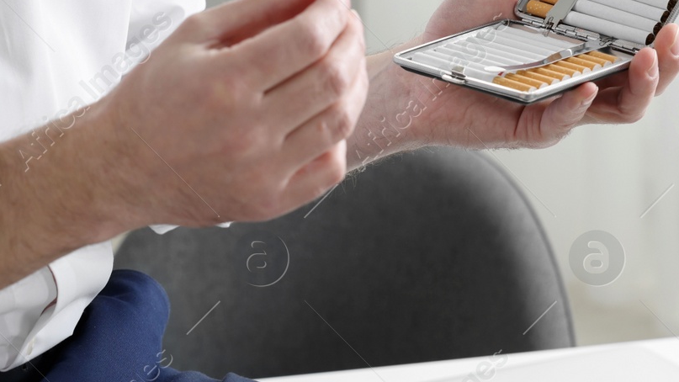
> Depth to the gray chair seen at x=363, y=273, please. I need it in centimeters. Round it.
170
